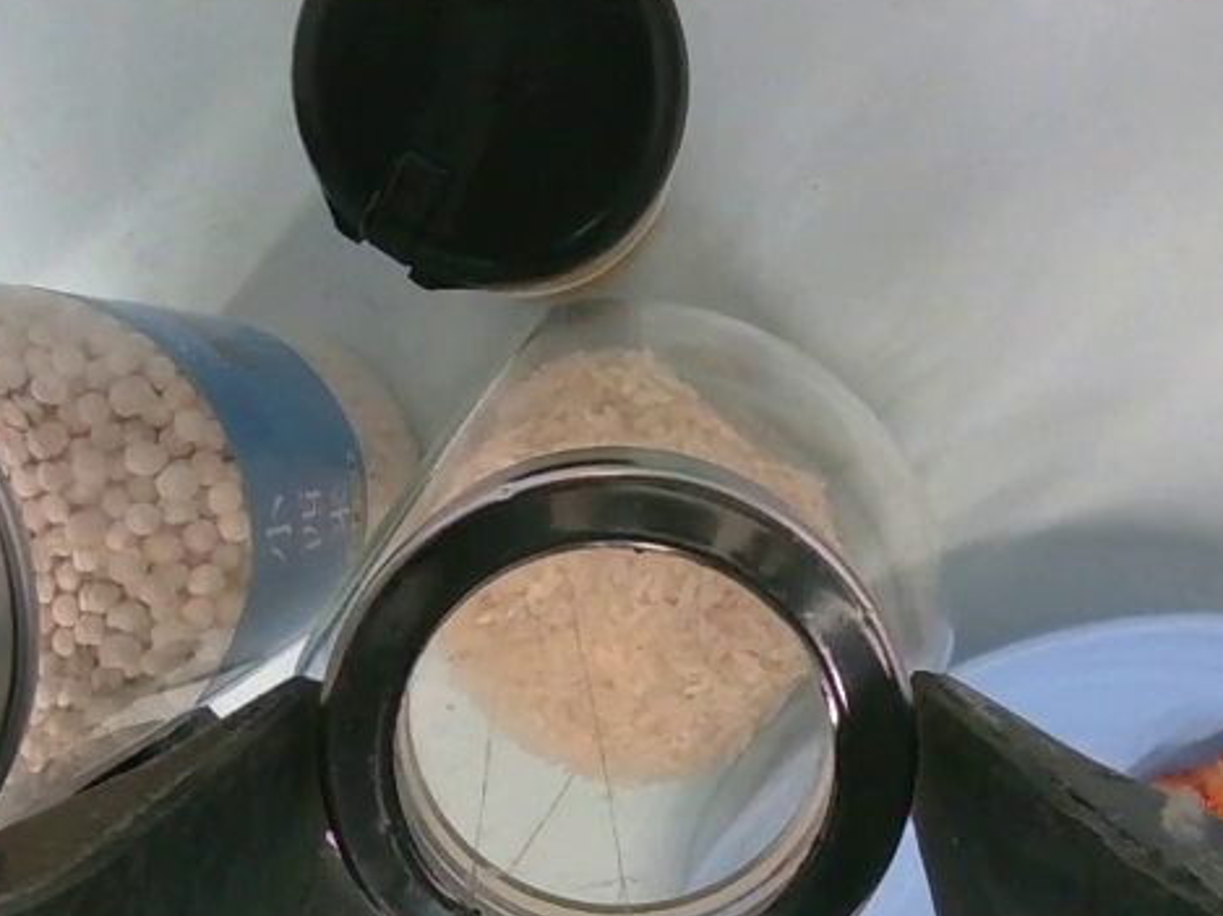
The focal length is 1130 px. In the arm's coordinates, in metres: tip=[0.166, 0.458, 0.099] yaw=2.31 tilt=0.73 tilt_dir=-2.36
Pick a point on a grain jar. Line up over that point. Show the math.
Grain jar: at (616, 700)
Where the gripper would land: (635, 596)
Offset right in the picture ≈ -0.004 m
Offset up in the picture ≈ -0.022 m
Picture right, in the arm's axes = (cos(yaw), sin(yaw)) = (cos(2.31), sin(2.31)) = (-0.674, 0.739)
Picture up, in the arm's axes = (-sin(yaw), cos(yaw)) = (-0.739, -0.674)
Move = offset right * picture right + offset up * picture up = -0.004 * (-0.674, 0.739) + (-0.022) * (-0.739, -0.674) = (0.019, 0.012) m
New position = tip + move = (0.166, 0.458) + (0.019, 0.012) = (0.185, 0.470) m
Distance to move = sqrt(0.019^2 + 0.012^2) = 0.022 m
Lined up before moving (within 0.02 m)? 0.022 >= 0.02, so no
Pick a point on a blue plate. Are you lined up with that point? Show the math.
Blue plate: at (1125, 724)
Where the gripper would land: (635, 596)
Offset right in the picture ≈ 0.100 m
Offset up in the picture ≈ -0.026 m
Picture right, in the arm's axes = (cos(yaw), sin(yaw)) = (cos(2.31), sin(2.31)) = (-0.674, 0.739)
Picture up, in the arm's axes = (-sin(yaw), cos(yaw)) = (-0.739, -0.674)
Move = offset right * picture right + offset up * picture up = 0.100 * (-0.674, 0.739) + (-0.026) * (-0.739, -0.674) = (-0.048, 0.091) m
New position = tip + move = (0.166, 0.458) + (-0.048, 0.091) = (0.118, 0.549) m
Distance to move = sqrt((-0.048)^2 + 0.091^2) = 0.103 m
Lined up (within 0.02 m)? 0.103 >= 0.02, so no
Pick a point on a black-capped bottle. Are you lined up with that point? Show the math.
Black-capped bottle: at (494, 97)
Where the gripper would land: (635, 596)
Offset right in the picture ≈ -0.011 m
Offset up in the picture ≈ 0.070 m
Picture right, in the arm's axes = (cos(yaw), sin(yaw)) = (cos(2.31), sin(2.31)) = (-0.674, 0.739)
Picture up, in the arm's axes = (-sin(yaw), cos(yaw)) = (-0.739, -0.674)
Move = offset right * picture right + offset up * picture up = -0.011 * (-0.674, 0.739) + 0.070 * (-0.739, -0.674) = (-0.044, -0.055) m
New position = tip + move = (0.166, 0.458) + (-0.044, -0.055) = (0.122, 0.403) m
Distance to move = sqrt((-0.044)^2 + (-0.055)^2) = 0.070 m
Lined up (within 0.02 m)? 0.070 >= 0.02, so no
